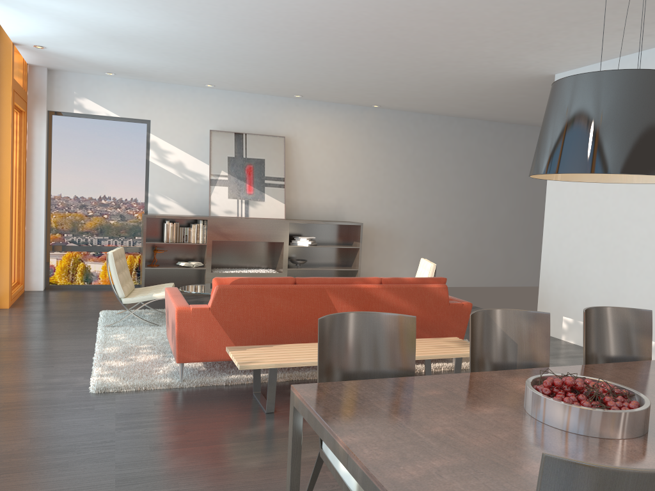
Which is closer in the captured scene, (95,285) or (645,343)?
(645,343)

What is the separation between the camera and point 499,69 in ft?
22.1

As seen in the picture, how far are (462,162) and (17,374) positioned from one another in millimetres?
8235

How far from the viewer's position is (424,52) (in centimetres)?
616

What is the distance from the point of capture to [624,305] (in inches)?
230

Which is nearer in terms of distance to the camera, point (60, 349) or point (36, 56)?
point (60, 349)

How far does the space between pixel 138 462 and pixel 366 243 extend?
23.7 feet

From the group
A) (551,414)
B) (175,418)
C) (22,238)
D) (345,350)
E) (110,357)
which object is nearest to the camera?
(551,414)

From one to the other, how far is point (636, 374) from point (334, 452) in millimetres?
1715

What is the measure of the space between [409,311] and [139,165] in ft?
18.0

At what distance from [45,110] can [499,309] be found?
7.33 m

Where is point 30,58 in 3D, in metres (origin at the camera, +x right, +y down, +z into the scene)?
(-3.88, -2.38, 7.41)

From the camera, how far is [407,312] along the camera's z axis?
4.88 m

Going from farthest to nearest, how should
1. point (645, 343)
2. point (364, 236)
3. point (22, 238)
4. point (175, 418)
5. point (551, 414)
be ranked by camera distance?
1. point (364, 236)
2. point (22, 238)
3. point (175, 418)
4. point (645, 343)
5. point (551, 414)

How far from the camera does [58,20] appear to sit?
569 cm

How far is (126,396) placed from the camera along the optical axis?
13.4 feet

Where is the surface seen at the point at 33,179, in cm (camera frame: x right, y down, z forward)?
(-413, -85, 798)

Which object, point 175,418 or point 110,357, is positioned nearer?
point 175,418

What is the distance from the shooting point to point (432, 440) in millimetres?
1841

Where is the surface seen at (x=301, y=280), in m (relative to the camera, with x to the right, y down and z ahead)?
(-0.21, 0.32, 4.57)

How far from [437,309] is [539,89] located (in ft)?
14.0

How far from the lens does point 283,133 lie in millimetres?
9309

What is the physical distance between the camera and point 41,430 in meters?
3.43
